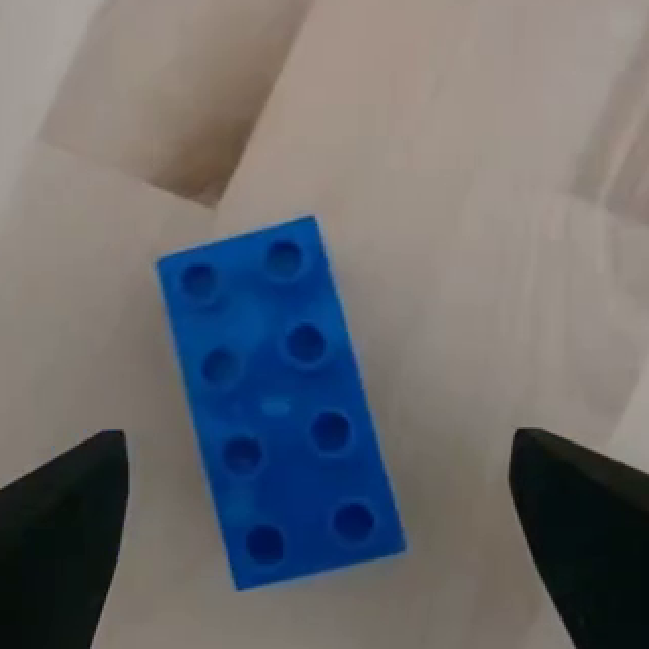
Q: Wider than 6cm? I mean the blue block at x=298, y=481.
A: no
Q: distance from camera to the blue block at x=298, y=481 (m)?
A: around 0.122m
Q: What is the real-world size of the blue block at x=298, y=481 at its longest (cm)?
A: around 6.5cm
